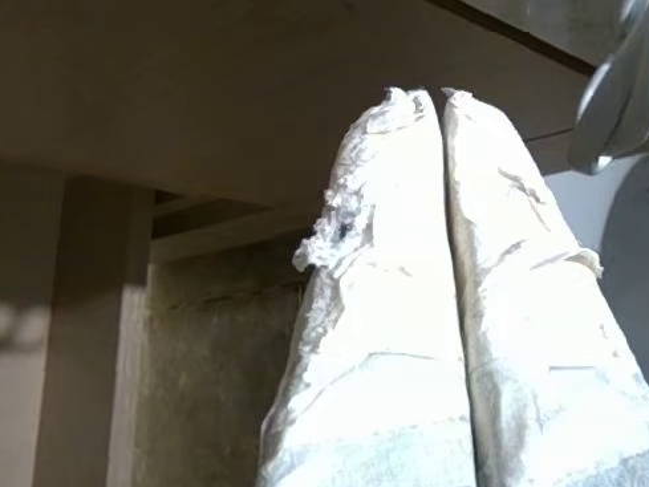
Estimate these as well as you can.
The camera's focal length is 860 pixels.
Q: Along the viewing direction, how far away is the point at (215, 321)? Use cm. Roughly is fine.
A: 73
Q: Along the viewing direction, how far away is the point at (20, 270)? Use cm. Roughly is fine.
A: 75
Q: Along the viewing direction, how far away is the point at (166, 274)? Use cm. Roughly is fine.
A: 74
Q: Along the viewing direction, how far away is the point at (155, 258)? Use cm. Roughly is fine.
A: 73
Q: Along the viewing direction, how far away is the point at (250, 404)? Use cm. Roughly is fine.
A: 71
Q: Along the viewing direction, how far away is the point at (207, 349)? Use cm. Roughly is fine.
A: 73
